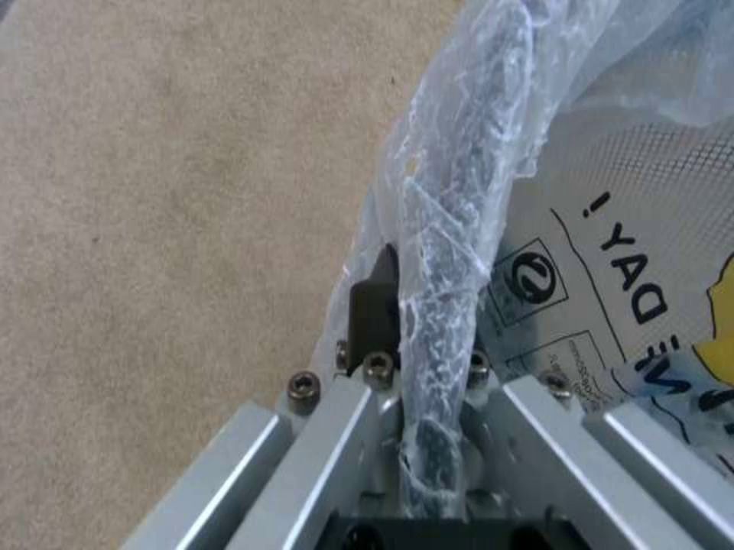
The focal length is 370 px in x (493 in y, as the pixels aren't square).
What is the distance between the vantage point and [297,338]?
1.498ft

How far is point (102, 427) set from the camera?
0.427 metres

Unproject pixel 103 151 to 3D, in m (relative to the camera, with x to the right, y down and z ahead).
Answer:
(-0.338, -0.121, 0.476)

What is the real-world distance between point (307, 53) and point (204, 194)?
191 mm

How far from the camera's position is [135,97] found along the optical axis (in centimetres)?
48.9

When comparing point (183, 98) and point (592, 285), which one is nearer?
point (592, 285)

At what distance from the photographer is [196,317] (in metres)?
0.453

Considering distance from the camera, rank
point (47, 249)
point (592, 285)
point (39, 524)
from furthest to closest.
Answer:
1. point (47, 249)
2. point (39, 524)
3. point (592, 285)

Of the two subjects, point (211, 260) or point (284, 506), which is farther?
point (211, 260)

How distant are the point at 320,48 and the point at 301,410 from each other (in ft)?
1.515

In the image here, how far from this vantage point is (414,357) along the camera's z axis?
105 mm

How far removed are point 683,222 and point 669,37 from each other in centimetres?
7.5

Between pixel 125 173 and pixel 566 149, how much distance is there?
19.69 inches

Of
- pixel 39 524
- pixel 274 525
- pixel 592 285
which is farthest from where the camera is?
pixel 39 524

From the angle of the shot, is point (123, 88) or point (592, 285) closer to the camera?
point (592, 285)

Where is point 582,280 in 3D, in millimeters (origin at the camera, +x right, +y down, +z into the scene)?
(133, 2, 227)

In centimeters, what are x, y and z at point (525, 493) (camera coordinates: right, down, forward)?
(3.7, 3.8, 8.6)

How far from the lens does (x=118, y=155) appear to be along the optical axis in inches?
18.75

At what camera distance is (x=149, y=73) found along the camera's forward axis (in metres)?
0.494

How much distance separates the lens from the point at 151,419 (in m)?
0.431

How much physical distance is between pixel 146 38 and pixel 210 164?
0.168 meters

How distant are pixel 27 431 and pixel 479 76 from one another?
55.3cm

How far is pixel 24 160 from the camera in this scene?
467 millimetres
